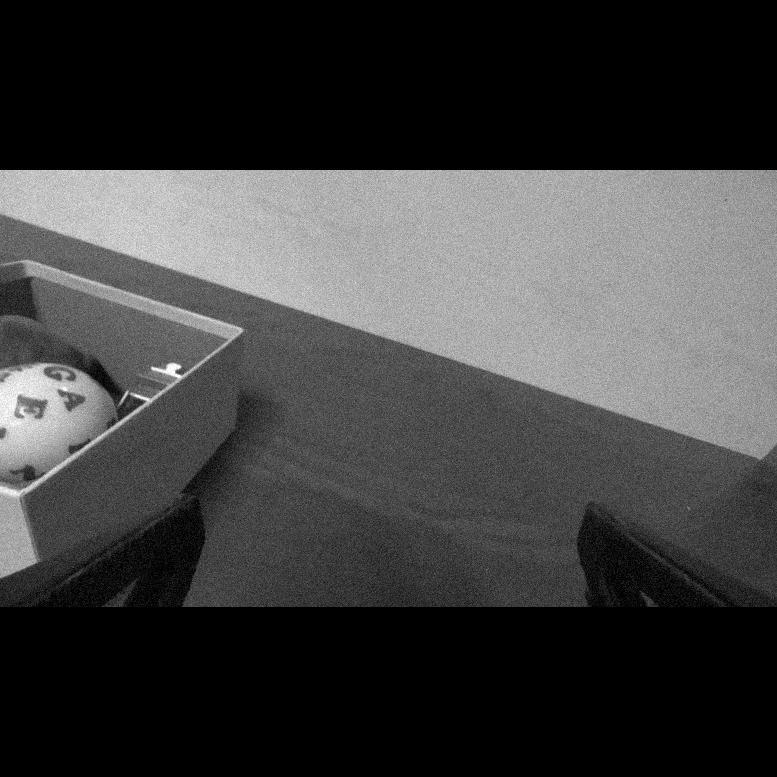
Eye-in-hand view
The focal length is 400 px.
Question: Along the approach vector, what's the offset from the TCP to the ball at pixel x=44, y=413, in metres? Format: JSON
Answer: {"estimate_m": 0.093}

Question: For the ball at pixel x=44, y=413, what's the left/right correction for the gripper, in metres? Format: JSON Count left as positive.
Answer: {"left_m": 0.165}

